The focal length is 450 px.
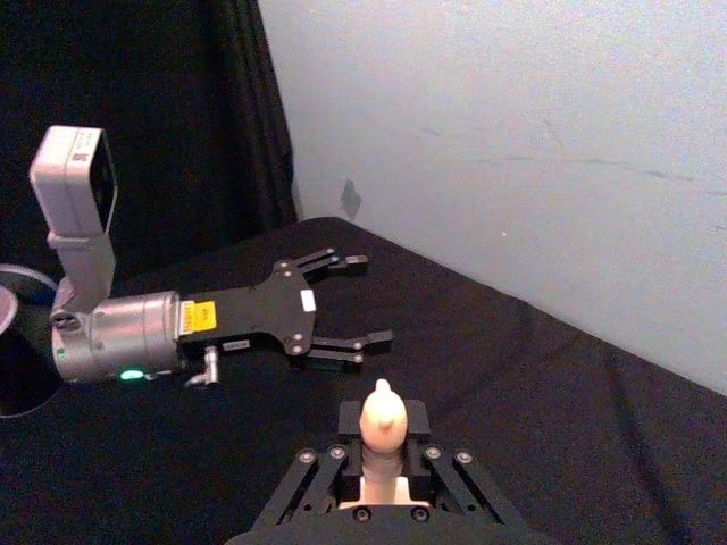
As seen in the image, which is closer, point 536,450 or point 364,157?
point 536,450

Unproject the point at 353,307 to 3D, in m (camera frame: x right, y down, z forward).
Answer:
(-0.009, 0.043, 0.566)

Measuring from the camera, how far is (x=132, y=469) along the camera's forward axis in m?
0.37

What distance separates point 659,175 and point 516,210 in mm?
153

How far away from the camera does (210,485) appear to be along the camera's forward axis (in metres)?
0.35

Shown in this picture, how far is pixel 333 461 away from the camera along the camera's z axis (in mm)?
128

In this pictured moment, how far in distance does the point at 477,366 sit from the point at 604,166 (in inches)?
8.57

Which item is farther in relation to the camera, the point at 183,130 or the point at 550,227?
the point at 183,130

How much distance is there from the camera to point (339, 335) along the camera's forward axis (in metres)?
0.52

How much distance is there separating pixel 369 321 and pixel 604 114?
1.037ft

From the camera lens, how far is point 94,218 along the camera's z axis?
211mm

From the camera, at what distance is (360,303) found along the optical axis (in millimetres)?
569

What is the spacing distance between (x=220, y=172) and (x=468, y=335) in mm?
623

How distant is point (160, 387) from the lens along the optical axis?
1.517ft

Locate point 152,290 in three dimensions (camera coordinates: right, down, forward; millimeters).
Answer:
(-314, 26, 670)

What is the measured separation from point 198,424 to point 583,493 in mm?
322

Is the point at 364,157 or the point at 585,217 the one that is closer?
the point at 585,217

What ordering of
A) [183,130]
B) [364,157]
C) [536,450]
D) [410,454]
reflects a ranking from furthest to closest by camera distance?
[183,130] → [364,157] → [536,450] → [410,454]

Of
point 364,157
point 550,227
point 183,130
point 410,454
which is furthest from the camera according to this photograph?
point 183,130

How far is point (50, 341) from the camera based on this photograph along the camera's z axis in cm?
28.2

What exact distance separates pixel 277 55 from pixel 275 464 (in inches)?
28.16

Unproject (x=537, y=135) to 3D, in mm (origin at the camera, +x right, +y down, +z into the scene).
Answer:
(175, -136, 441)

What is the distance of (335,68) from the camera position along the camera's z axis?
68.0 centimetres
